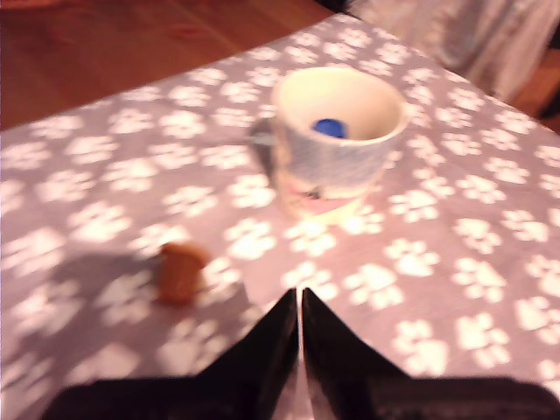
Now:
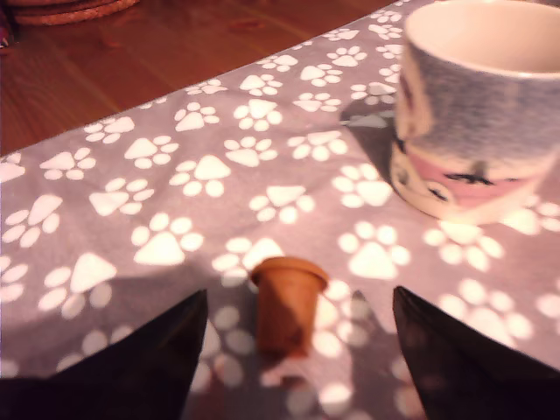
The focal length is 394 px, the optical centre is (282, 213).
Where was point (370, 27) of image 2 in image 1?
[287, 48]
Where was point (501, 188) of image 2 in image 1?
[334, 203]
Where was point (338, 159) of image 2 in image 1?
[239, 169]
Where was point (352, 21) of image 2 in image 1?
[276, 40]
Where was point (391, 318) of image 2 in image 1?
[250, 283]
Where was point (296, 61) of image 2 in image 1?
[221, 75]
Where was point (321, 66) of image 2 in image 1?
[241, 83]
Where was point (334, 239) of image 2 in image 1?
[225, 229]
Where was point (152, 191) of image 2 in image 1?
[93, 183]
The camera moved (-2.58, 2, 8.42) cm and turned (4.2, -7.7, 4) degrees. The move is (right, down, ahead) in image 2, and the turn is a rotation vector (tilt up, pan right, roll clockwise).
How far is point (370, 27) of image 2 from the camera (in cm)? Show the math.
In image 1: (287, 48)
Lens distortion: small
Corrected for the turn = (287, 48) rotated by (-4.2, 7.7, -4) degrees = (329, 78)
Parallax in y = 78 − 27 = 51 px
Pixels from centre = 78 − 213 = -135 px
Depth = (focal length × move down − pixels from centre × move ahead) / parallax = (394 × 2 − (-135) × 8.42) / 51 = (788 − (-1136.7)) / 51 = 1924.7 / 51 = 37.7 cm
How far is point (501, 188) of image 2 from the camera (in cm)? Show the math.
In image 1: (334, 203)
Lens distortion: small
Corrected for the turn = (334, 203) rotated by (-4.2, 7.7, -4) degrees = (389, 226)
Parallax in x = 389 − 501 = -112 px
Pixels from centre = 389 − 282 = 107 px
Depth = (focal length × move right − pixels from centre × move ahead) / parallax = (394 × (-2.58) − 107 × 8.42) / (-112) = (-1016.52 − 900.94) / (-112) = -1917.46 / (-112) = 17.1 cm
